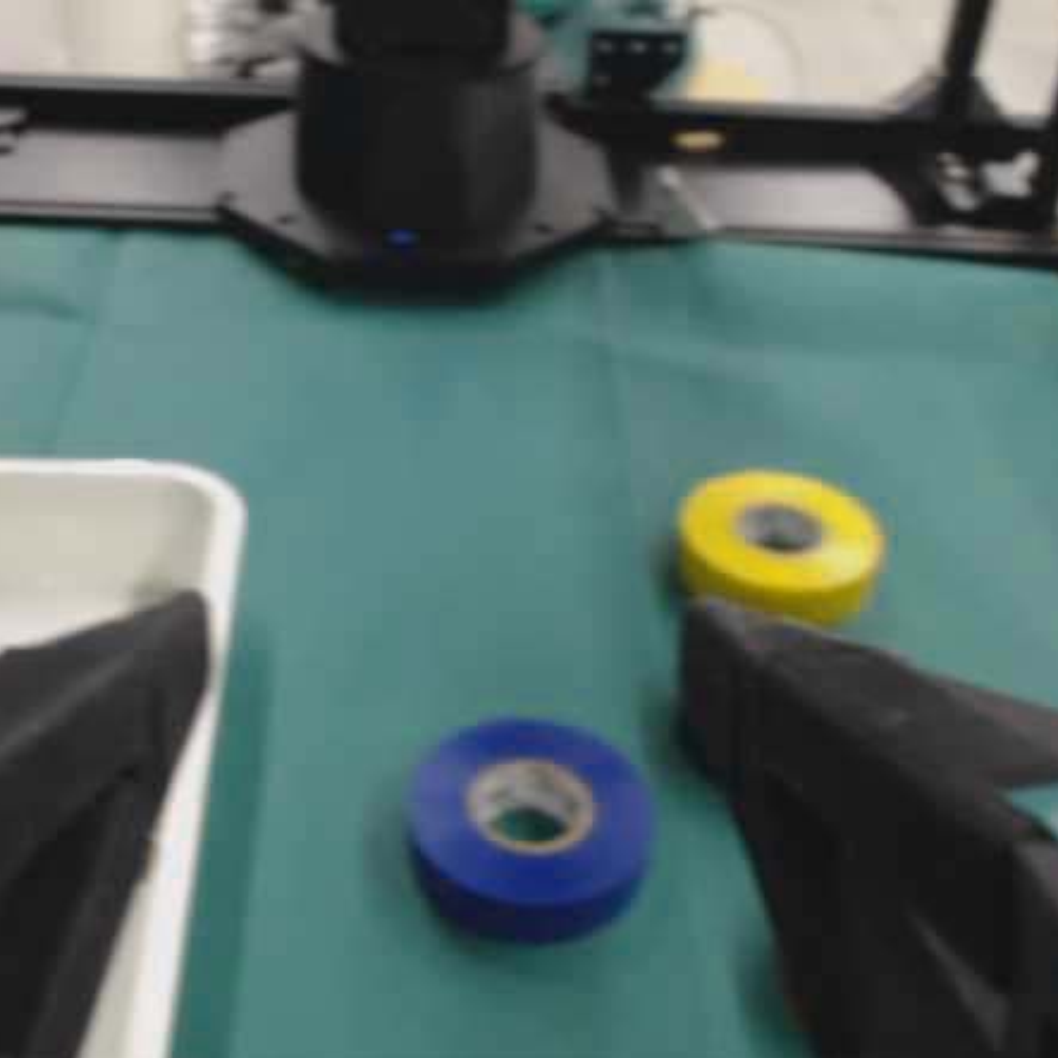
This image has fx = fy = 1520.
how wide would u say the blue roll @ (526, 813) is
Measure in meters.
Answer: Somewhere near 0.072 meters.
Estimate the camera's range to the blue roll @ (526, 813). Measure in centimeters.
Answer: Looks like 47.8 centimeters.
